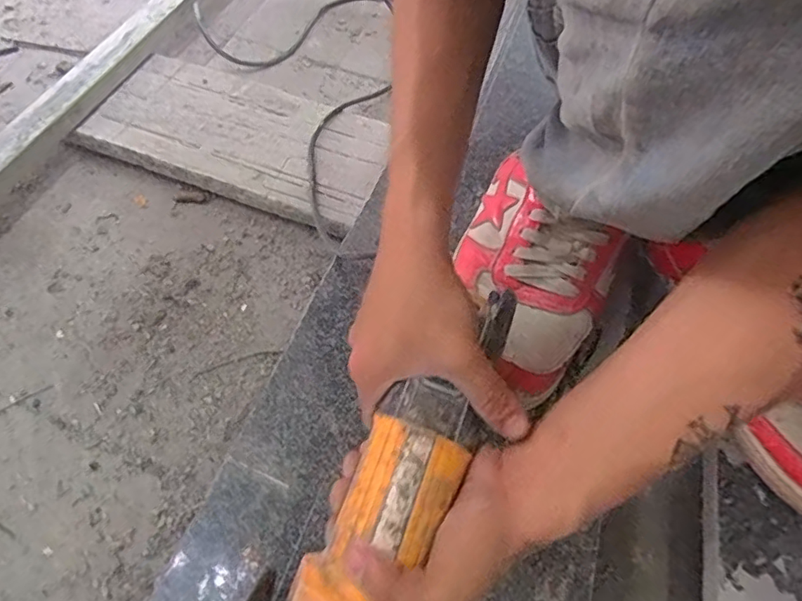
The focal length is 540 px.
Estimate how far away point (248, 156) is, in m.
0.580
